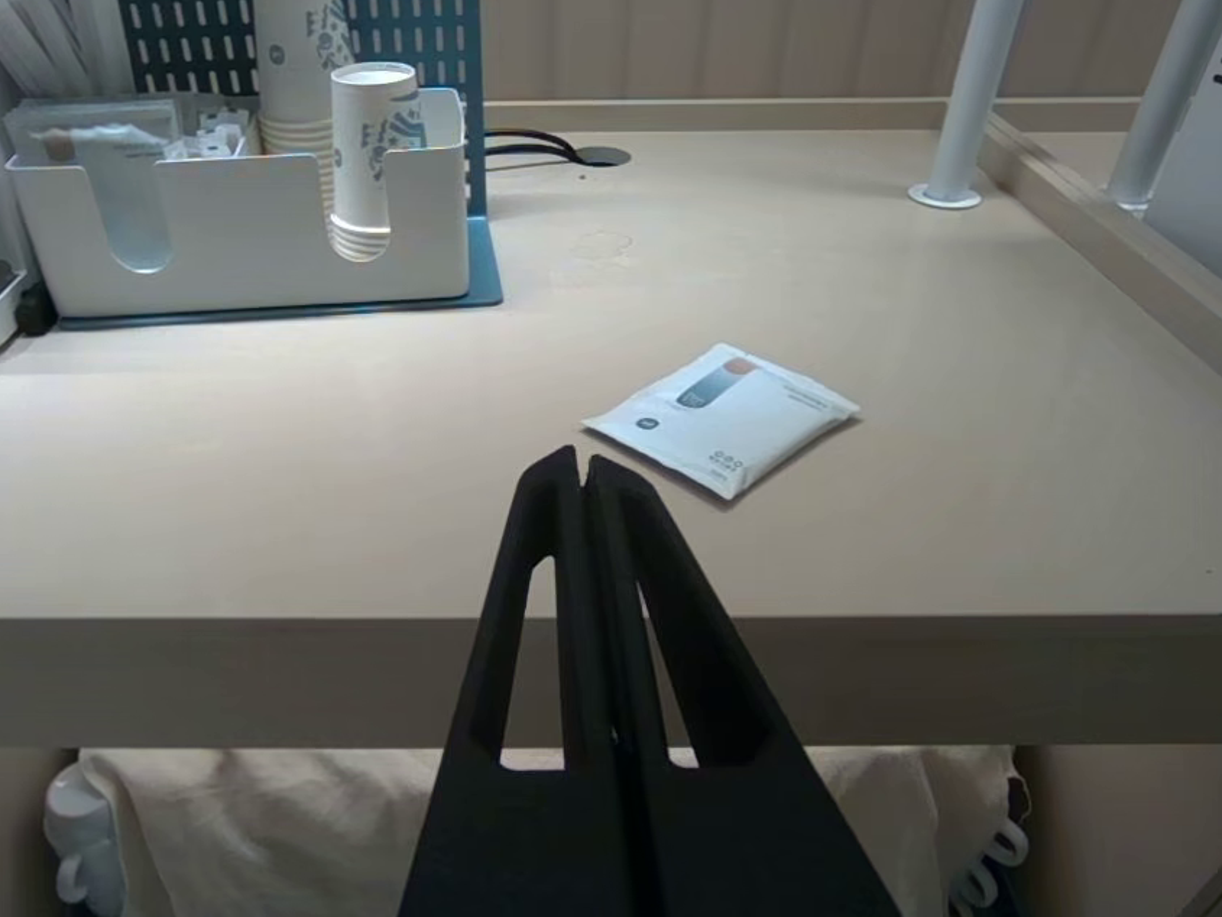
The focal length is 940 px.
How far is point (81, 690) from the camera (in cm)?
43.9
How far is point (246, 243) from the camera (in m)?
0.600
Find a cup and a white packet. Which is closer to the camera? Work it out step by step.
Cup: at (375, 88), depth ≈ 56.1 cm
White packet: at (722, 421), depth ≈ 50.9 cm
Comparison: 50.9 < 56.1
Closer: white packet
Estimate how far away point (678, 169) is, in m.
0.842
